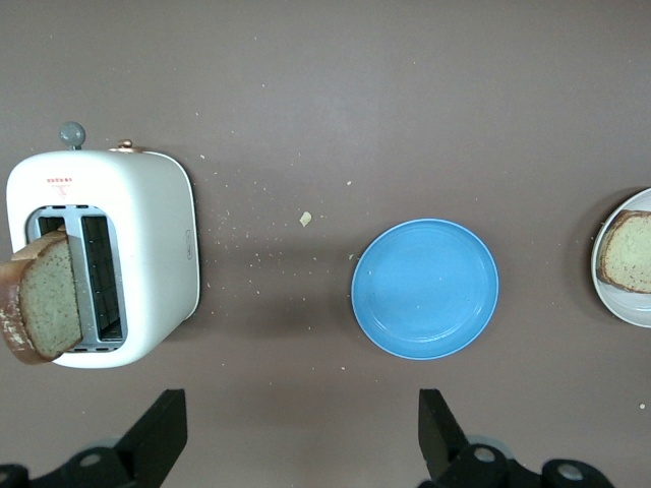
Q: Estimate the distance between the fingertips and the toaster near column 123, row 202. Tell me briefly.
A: About 30.0 centimetres from the toaster.
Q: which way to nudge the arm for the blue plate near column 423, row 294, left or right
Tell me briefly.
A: Hmm, right.
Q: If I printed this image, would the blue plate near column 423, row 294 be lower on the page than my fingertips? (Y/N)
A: N.
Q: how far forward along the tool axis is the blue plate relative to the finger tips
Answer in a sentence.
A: I'd say 38.6 centimetres.
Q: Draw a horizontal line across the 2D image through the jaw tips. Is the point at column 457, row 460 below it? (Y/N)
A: Y.
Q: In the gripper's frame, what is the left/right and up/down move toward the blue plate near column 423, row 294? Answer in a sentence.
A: Go 14.2 centimetres to the right and 3.6 centimetres down.
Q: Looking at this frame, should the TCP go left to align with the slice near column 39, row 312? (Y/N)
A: Y
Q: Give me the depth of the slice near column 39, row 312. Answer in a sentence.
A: That's 33.9 centimetres.
